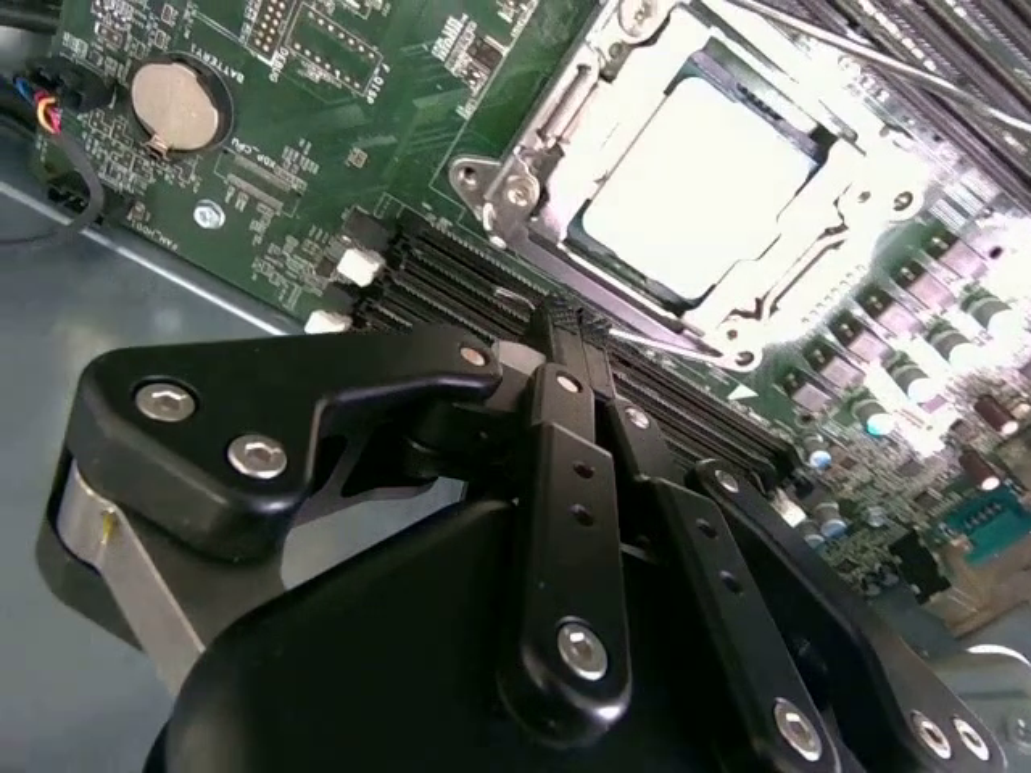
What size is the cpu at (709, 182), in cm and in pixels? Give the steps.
Physical size: about 4.4 cm
Edge pixels: (643, 273), (758, 116)
Size in the image = sqrt((758 - 643)^2 + (273 - 116)^2) = 195 px
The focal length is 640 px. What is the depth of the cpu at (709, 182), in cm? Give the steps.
Distance from the camera = focal length * physical size / size in the image = 640 * 4.4 / 195 = 14.4 cm
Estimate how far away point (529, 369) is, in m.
0.130
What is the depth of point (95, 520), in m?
0.073
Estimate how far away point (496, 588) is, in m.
0.075
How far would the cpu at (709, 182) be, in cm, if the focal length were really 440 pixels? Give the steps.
Distance from the camera = focal length * physical size / size in the image = 440 * 4.4 / 195 = 9.9 cm
